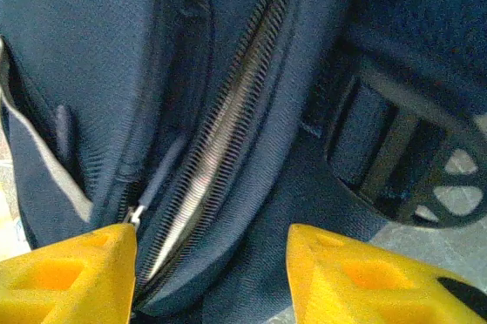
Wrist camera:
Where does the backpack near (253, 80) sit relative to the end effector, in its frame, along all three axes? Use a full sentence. Relative to the jaws and in their own frame, the backpack near (253, 80) is 1.1 cm right, 3.9 cm up and 2.0 cm forward.
